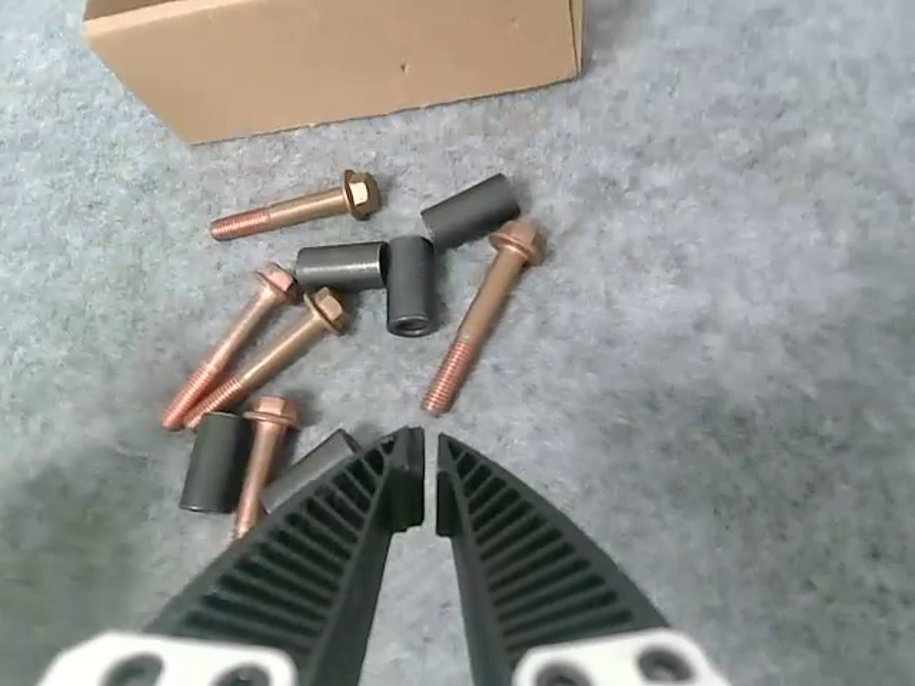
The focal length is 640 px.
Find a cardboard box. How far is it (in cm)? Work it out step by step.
Location: (223, 67)
Edges: (115, 71), (578, 71)
Size in the image = 578 - 115 = 463 px
Physical size ≈ 18.5 cm
Depth = focal length · physical size / size in the image = 640 · 18.5 / 463 = 25.6 cm
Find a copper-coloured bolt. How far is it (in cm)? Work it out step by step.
Location: (519, 243)
Edges: (428, 390), (531, 223)
Size in the image = √((531 - 428)² + (390 - 223)²) = 196 px
Physical size ≈ 7.0 cm
Depth = focal length · physical size / size in the image = 640 · 7.0 / 196 = 22.9 cm
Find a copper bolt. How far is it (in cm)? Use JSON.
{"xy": [358, 196], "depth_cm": 25.3}
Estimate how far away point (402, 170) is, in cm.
27.1
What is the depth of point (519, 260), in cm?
23.2
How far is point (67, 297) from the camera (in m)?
0.288
